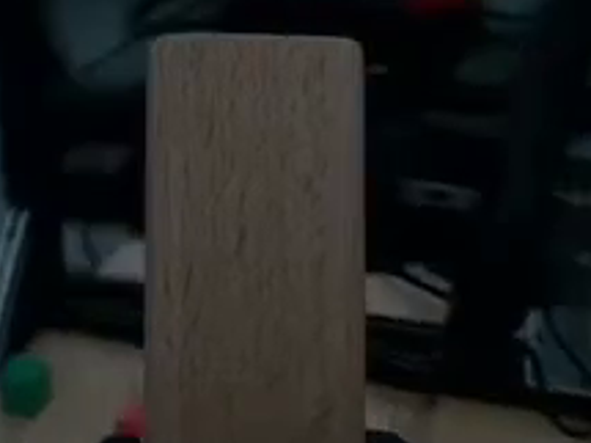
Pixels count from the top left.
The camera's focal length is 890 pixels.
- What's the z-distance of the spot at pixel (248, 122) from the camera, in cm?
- Approximately 10.6 centimeters.
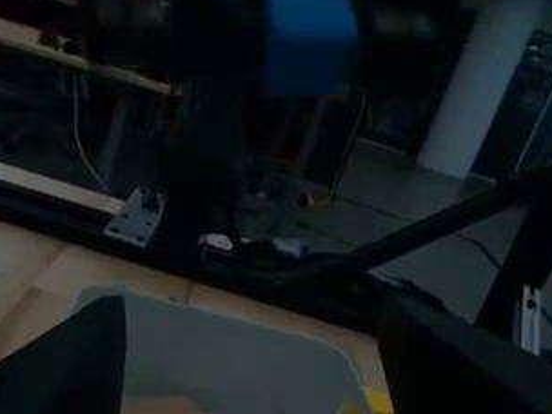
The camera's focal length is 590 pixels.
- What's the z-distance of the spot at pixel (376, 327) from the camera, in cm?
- Approximately 66.7 centimeters.
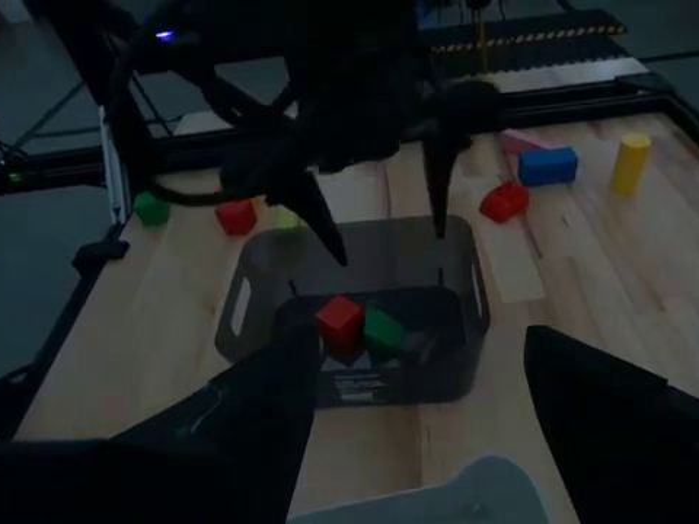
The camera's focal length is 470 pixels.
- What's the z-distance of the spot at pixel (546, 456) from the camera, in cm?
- Approximately 32.1 centimeters.
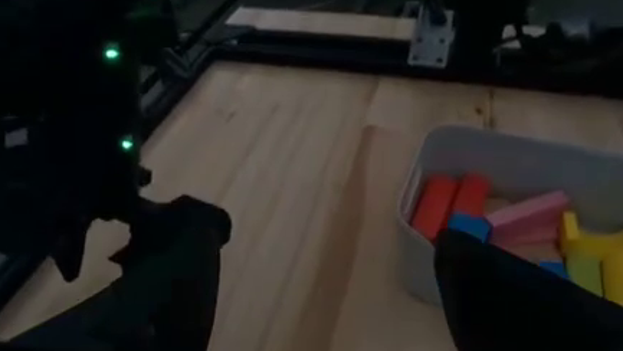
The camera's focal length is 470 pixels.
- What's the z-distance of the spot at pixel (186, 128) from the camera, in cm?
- Approximately 57.4 centimeters.
